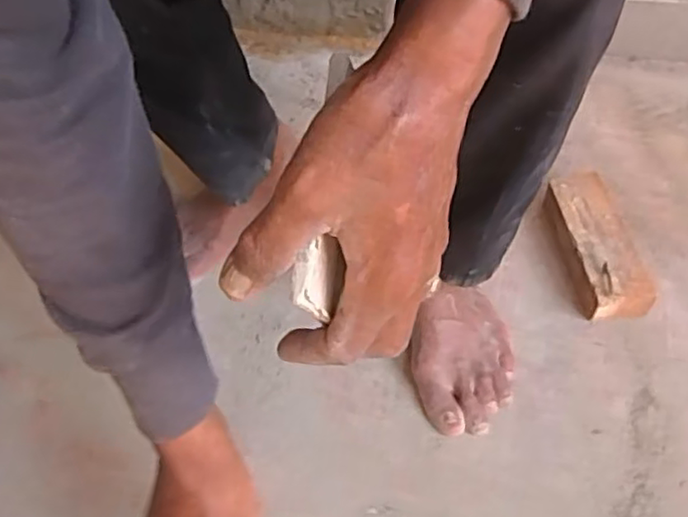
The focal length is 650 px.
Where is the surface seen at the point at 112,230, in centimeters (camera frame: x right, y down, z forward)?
(-11.1, -1.4, 31.5)

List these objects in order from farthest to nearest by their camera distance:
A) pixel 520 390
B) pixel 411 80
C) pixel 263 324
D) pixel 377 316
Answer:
pixel 263 324 > pixel 520 390 > pixel 377 316 > pixel 411 80

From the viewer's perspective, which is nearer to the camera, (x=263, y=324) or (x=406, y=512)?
(x=406, y=512)

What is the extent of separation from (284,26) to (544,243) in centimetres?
55.5

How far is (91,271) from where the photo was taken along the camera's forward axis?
0.32m

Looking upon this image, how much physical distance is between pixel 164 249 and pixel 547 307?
441 millimetres

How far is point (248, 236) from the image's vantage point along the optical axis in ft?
0.85

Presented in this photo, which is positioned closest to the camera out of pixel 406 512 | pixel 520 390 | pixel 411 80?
pixel 411 80

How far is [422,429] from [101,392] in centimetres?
30.9

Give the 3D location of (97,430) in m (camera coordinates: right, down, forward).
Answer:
(-0.229, 0.160, 0.608)

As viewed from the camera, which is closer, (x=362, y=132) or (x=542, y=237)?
(x=362, y=132)

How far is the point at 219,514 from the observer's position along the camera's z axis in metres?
0.38

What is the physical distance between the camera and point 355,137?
23.9 centimetres

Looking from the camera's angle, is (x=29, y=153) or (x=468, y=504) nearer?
(x=29, y=153)

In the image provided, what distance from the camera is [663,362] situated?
62.0 cm

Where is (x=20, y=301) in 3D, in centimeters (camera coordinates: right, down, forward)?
(-35.1, 4.7, 70.9)

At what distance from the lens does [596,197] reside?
0.70m

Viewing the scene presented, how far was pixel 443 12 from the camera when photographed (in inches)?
9.21

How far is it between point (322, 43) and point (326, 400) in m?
0.60

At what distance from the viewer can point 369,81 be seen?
241 mm

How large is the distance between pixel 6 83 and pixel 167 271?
0.12 metres

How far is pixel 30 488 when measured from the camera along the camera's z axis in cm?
58.7

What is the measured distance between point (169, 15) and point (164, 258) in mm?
201
